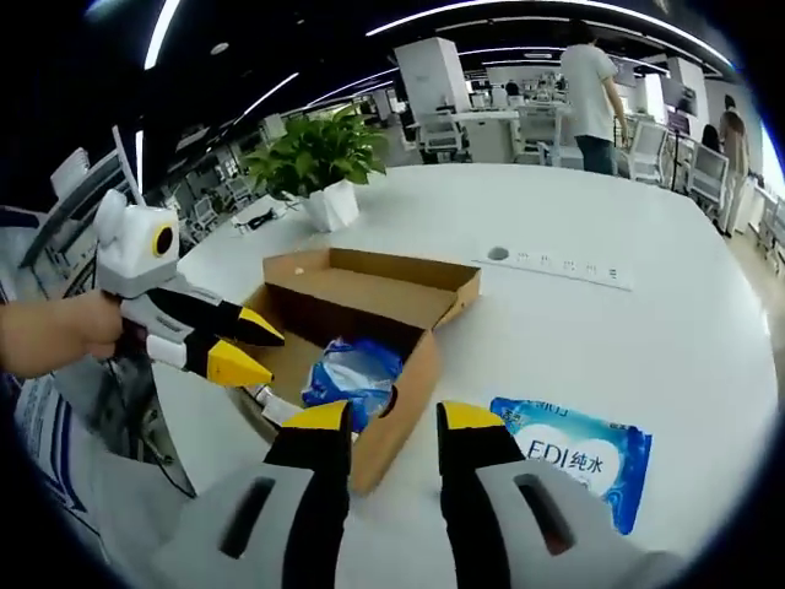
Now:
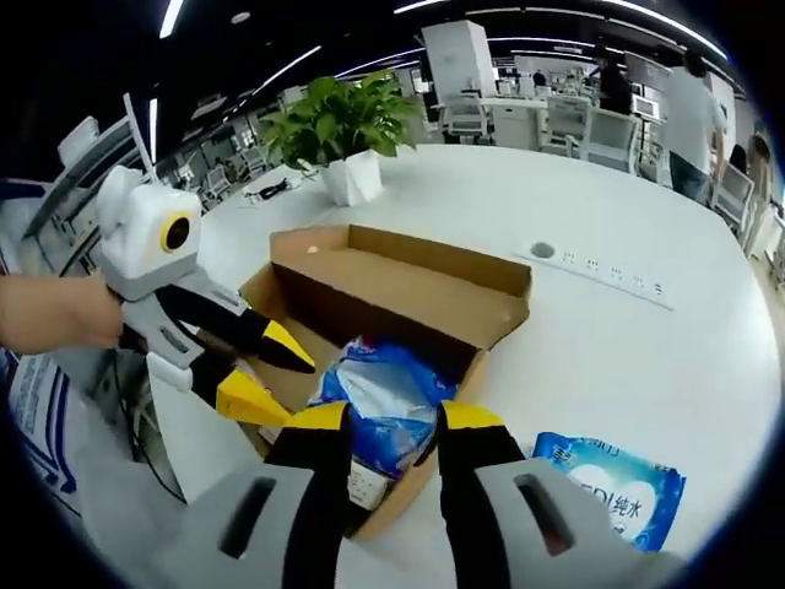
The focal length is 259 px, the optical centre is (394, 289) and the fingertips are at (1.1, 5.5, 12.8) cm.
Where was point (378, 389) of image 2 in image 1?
[354, 373]
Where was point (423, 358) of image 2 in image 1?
[387, 345]
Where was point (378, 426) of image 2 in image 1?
[354, 397]
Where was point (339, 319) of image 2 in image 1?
[322, 322]
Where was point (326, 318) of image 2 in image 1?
[313, 323]
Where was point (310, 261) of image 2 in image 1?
[297, 280]
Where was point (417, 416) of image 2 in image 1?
[383, 387]
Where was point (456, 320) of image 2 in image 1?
[410, 313]
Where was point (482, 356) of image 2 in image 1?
[426, 335]
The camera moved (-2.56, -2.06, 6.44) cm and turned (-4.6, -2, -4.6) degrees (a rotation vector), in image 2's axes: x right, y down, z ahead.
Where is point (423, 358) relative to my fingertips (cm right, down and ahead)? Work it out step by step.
Same point in image 1: (387, 345)
Lens distortion: small
Corrected for the turn = (387, 345) rotated by (4.6, 2, 4.6) degrees = (392, 323)
Shift in y = 323 − 358 = -35 px
Pixels from centre = 323 − 289 = 34 px
Depth = (focal length × move down − pixels from centre × move ahead) / shift = (259 × (-2.06) − 34 × 6.44) / (-35) = (-533.54 − 218.96) / (-35) = -752.5 / (-35) = 21.5 cm
Right of the camera ≈ 2.5 cm
Down from the camera ≈ 6.0 cm
From the fingertips = (right, down, depth) − fingertips = (2.5, 6.0, 21.5) − (1.1, 5.5, 12.8) = (1.4, 0.5, 8.7) cm
Is that point where the fingertips would close? no
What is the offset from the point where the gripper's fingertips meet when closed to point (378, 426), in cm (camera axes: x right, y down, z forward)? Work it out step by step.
Same point in image 1: (354, 397)
Lens distortion: too large to triangulate
Depth by eye ≈ 17.2 cm
Right of the camera ≈ -1.2 cm
Down from the camera ≈ 10.2 cm
From the fingertips = (right, down, depth) − fingertips = (-1.2, 10.2, 17.2) − (1.1, 5.5, 12.8) = (-2.3, 4.7, 4.4) cm
Is that point where the fingertips would close? no
